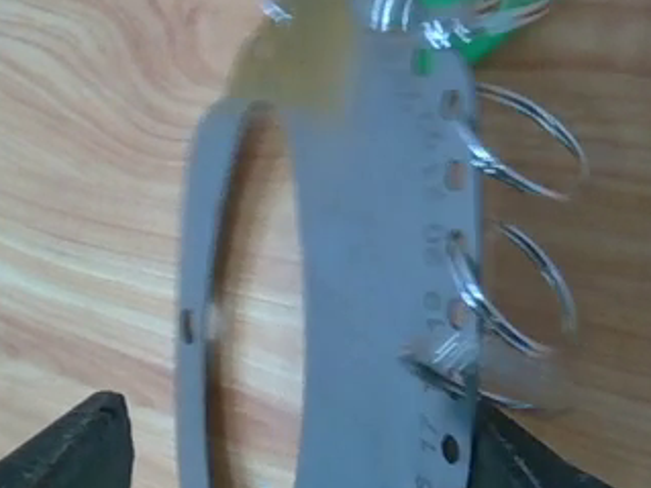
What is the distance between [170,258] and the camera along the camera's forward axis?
0.733 ft

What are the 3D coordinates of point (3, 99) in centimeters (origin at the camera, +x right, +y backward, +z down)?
(-9.6, -26.0, -4.3)

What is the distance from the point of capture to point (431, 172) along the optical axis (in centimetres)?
13.3

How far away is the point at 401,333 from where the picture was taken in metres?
0.135

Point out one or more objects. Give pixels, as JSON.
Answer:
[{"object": "keyring", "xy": [366, 331]}]

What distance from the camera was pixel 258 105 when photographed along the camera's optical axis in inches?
7.72

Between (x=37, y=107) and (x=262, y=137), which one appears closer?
(x=262, y=137)

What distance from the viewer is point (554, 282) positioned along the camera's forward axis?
16.2cm

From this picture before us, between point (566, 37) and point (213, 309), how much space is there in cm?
10.4

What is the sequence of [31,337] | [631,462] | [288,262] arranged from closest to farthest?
1. [631,462]
2. [288,262]
3. [31,337]

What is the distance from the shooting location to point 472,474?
0.408 feet

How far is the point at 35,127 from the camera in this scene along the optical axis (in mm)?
252

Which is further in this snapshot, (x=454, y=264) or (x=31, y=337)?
(x=31, y=337)

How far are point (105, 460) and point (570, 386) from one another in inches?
3.40

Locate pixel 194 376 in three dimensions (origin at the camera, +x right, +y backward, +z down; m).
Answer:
(-0.033, -0.215, 0.033)

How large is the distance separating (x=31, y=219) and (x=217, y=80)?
0.085m

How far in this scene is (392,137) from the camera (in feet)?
0.455

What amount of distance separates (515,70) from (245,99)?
0.204 feet
